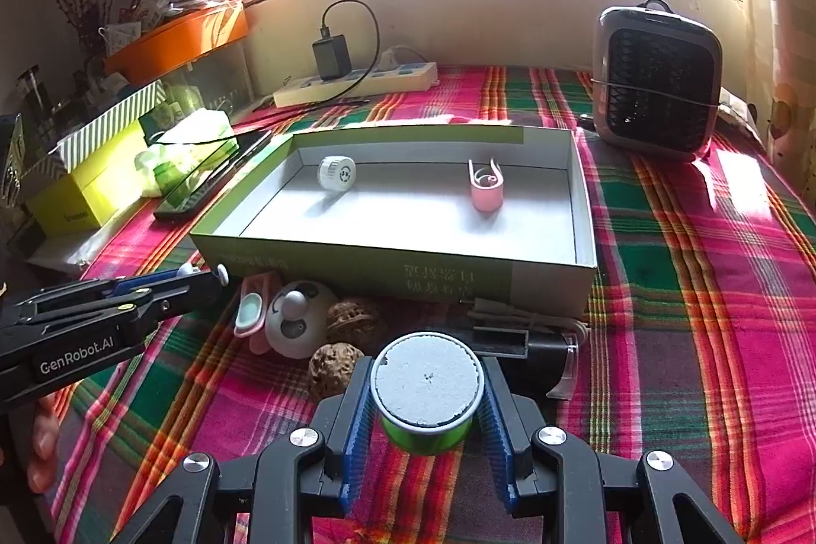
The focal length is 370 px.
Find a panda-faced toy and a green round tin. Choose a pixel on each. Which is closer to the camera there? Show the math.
Panda-faced toy: pixel (298, 320), depth ≈ 16.9 cm
Green round tin: pixel (426, 394), depth ≈ 10.1 cm
Depths: 10.1 < 16.9
Closer: green round tin
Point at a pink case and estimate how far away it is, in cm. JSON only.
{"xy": [251, 311], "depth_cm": 17.1}
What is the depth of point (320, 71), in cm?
47.4
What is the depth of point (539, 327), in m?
0.162
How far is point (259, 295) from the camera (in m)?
0.180
